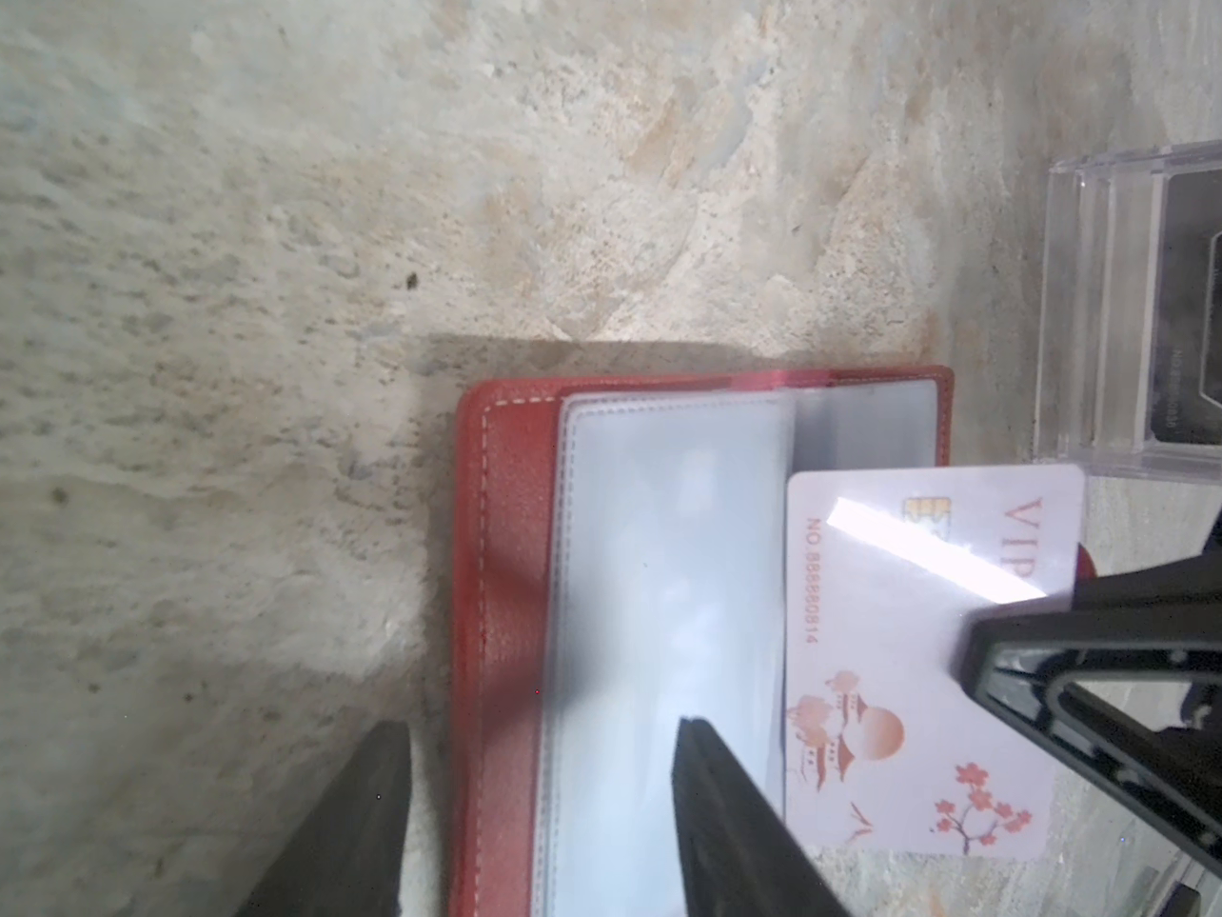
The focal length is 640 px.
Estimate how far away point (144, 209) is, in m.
0.073
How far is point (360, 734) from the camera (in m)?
0.091
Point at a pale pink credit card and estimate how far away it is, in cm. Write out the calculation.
Pixel: (907, 547)
Edges: (924, 852), (936, 469)
Size in the image = sqrt((936 - 924)**2 + (852 - 469)**2) = 383 px
Physical size ~ 8.8 cm
Depth = focal length * physical size / size in the image = 640 * 8.8 / 383 = 14.7 cm
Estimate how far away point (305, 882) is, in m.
0.063
